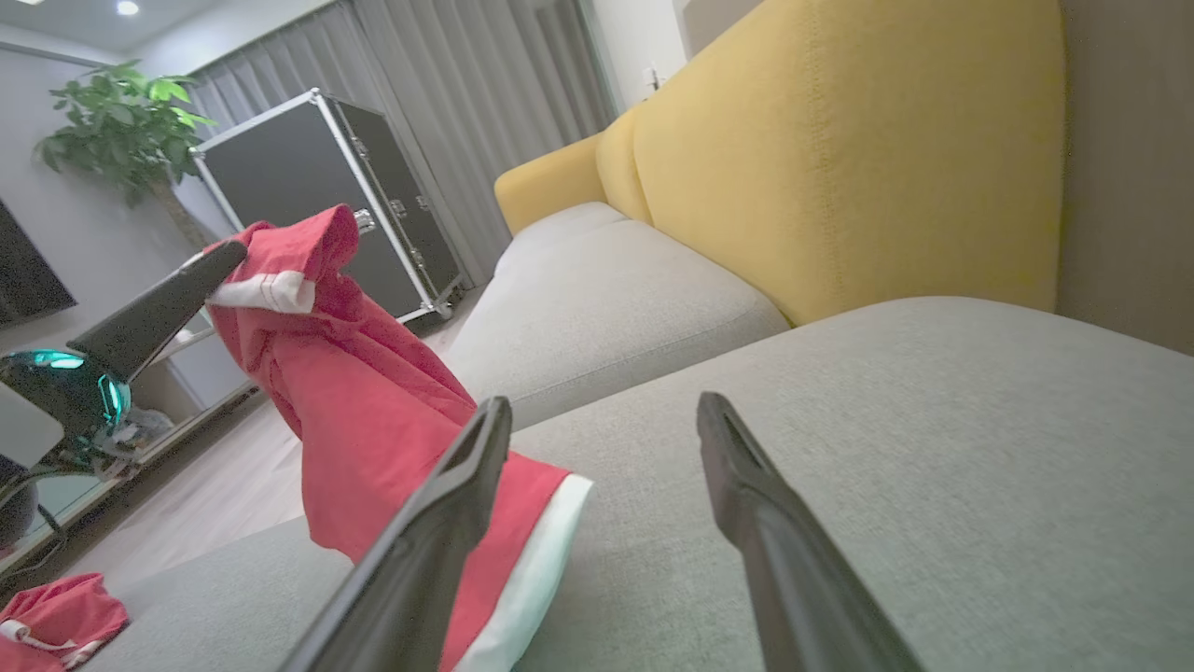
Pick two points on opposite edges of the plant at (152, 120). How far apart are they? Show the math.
True size ≈ 71.5 cm
Edge pixels: (117, 187), (176, 76)
Apparent size = √((176 − 117)² + (187 − 76)²) = 126 px
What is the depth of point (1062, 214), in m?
0.512
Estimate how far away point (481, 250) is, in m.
3.512
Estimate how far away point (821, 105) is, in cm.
45.6
